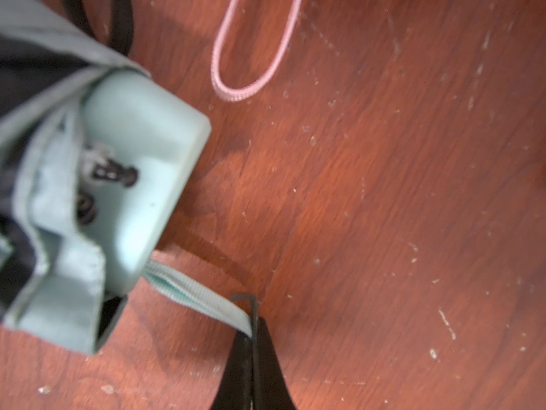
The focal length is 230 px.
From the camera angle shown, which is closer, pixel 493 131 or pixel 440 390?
pixel 493 131

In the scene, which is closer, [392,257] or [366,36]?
[366,36]

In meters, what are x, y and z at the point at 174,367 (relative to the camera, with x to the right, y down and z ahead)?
(-0.042, 0.064, 0.095)

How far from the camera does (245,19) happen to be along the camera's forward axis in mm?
71

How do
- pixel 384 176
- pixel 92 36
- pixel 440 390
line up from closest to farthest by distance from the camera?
pixel 92 36, pixel 384 176, pixel 440 390

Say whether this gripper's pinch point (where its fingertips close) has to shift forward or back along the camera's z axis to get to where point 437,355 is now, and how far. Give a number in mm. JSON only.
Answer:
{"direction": "forward", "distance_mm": 19}

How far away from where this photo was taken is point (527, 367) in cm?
12.5

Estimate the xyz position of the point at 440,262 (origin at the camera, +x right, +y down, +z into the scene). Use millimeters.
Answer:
(71, 23, 103)

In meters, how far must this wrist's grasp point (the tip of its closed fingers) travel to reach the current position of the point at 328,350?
0.033

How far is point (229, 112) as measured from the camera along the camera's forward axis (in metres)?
0.077

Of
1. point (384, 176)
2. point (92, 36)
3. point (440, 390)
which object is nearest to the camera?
point (92, 36)

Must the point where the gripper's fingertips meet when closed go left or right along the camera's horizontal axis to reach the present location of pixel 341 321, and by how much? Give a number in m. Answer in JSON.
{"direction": "right", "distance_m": 0.035}

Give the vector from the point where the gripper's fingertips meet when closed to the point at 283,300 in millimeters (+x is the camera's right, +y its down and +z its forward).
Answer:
(10, -13, 0)

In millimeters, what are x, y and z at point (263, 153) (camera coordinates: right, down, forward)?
(-4, -17, 82)

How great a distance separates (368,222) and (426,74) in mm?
52

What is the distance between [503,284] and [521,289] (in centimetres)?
1.0

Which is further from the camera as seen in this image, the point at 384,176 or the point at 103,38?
the point at 384,176

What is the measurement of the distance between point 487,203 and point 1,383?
8.27 inches

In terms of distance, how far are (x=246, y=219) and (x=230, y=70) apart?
48 millimetres

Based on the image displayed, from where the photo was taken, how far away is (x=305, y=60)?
7.7cm

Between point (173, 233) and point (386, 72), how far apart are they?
3.65 inches

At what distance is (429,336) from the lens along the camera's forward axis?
0.366ft

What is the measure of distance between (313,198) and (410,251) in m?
0.048

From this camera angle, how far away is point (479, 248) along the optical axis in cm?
10.5

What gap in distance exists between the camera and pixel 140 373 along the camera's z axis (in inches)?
3.69

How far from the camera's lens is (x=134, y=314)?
0.087m

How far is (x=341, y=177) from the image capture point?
0.088m
